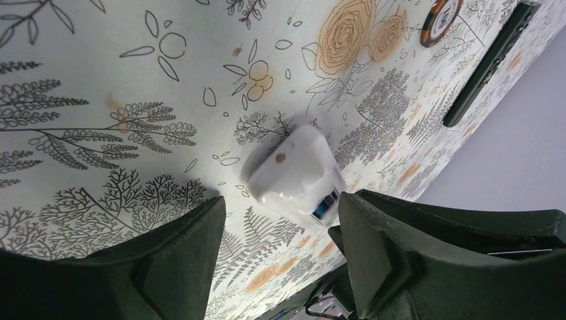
Query: What's the straight-line gap from fingertip to the round chip? (Unit: centimetres) Reply in plain English.
Result: About 16 cm straight-line.
Query: how far forward must the claw go to be level with the black remote
(Unit: centimetres) Reply in plain English.
Result: Around 21 cm forward.
Query: By how much, and which way, is the black remote off to the side of the gripper? (Unit: centimetres) Reply in plain English.
Result: My estimate is 23 cm right.
